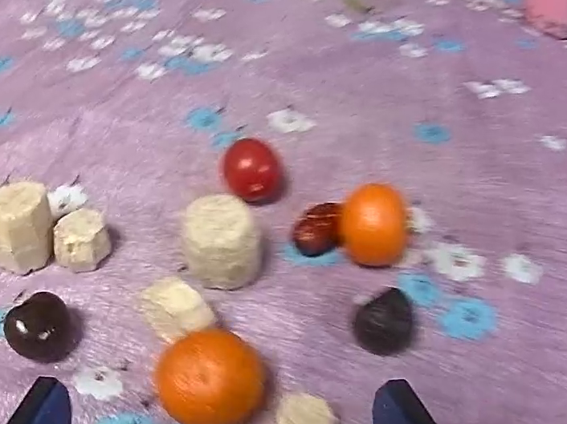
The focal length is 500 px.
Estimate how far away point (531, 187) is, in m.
0.240
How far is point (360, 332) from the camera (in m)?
0.181
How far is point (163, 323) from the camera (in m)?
0.182
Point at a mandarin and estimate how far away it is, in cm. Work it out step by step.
Position in the image: (210, 379)
Edges: (168, 347), (251, 414)
Apparent size = sqrt((251 - 168)^2 + (414 - 347)^2) = 107 px
Real size ≈ 3.5 cm
Depth = focal length * real size / apparent size = 500 * 3.5 / 107 = 16.4 cm
